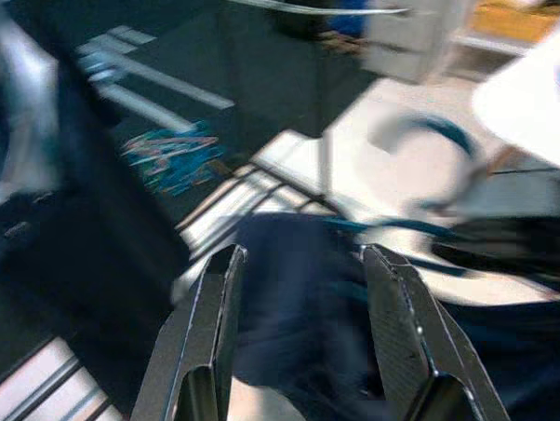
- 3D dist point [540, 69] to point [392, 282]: 1.110 meters
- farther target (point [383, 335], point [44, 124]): Point [44, 124]
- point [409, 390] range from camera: 0.072 meters
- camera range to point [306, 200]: 1.215 meters
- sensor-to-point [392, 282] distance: 0.090 meters
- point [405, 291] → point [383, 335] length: 0.011 meters
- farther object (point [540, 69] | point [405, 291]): Point [540, 69]
